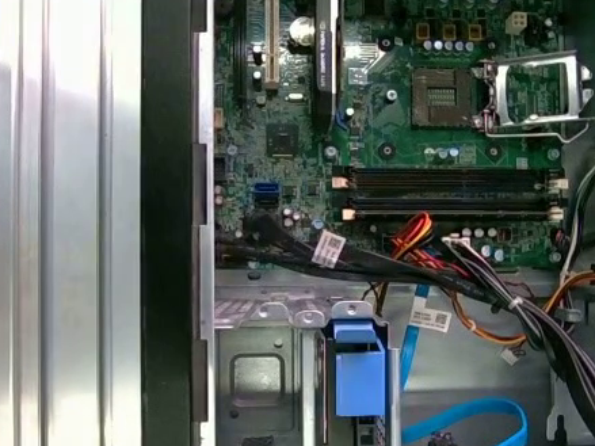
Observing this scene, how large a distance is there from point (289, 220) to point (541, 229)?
0.176m

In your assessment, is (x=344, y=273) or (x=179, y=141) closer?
(x=179, y=141)

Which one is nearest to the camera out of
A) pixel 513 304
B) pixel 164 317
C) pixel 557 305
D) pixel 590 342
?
pixel 164 317

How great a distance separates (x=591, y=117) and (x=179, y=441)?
0.317 meters

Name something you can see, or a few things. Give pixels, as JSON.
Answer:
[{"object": "flat blue wire", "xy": [476, 406]}]

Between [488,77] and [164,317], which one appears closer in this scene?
[164,317]

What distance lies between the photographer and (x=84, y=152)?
37.7 centimetres

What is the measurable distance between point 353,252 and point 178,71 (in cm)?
13.2

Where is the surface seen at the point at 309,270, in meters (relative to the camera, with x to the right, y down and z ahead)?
(0.007, 0.027, 0.301)

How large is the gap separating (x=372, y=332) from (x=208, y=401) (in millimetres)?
70

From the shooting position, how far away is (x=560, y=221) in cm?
36.8

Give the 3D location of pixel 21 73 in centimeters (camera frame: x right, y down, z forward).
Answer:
(-19.0, -10.3, 38.0)

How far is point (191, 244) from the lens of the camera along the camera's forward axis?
0.670ft

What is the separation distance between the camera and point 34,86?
380 mm

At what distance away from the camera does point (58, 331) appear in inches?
14.52

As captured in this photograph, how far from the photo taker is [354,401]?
0.219m

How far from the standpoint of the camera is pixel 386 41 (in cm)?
37.2

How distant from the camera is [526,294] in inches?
14.62
